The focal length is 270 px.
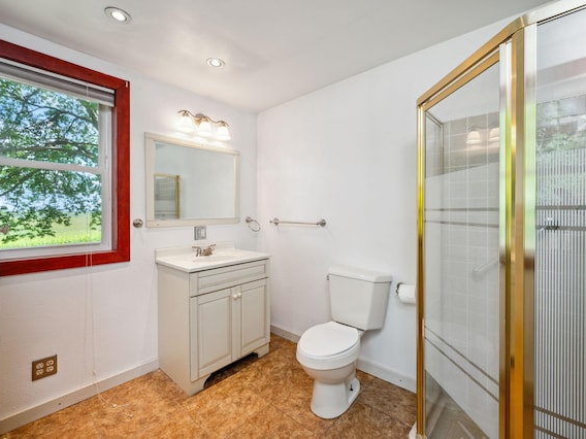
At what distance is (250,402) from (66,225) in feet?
5.47

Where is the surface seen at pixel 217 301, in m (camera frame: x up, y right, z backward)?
(-0.58, -0.53, -1.90)

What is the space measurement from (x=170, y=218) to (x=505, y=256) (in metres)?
2.17

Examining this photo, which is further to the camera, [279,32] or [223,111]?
[223,111]

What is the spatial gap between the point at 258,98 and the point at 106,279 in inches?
74.8

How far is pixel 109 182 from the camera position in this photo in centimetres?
194

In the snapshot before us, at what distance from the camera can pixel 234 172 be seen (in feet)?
8.70

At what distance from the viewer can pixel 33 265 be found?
1585 mm

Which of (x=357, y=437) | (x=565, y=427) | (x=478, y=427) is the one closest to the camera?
(x=565, y=427)

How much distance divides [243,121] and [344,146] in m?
1.16

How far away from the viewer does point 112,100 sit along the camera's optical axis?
6.23ft

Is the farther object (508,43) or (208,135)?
(208,135)

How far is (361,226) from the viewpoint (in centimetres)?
204

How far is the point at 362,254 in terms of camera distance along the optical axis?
80.0 inches

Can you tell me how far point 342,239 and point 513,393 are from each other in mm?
1423

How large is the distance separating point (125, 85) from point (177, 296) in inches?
61.0

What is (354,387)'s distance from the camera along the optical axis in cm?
179

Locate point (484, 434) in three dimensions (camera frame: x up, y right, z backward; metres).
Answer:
(-0.80, 0.71, -0.97)

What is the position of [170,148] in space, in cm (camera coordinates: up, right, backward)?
(58, -100, -221)

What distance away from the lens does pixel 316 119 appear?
2.31 meters

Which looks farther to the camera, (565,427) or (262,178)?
(262,178)

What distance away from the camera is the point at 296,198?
8.16ft

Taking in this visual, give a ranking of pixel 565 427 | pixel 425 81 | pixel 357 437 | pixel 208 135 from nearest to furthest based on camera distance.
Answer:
1. pixel 565 427
2. pixel 357 437
3. pixel 425 81
4. pixel 208 135
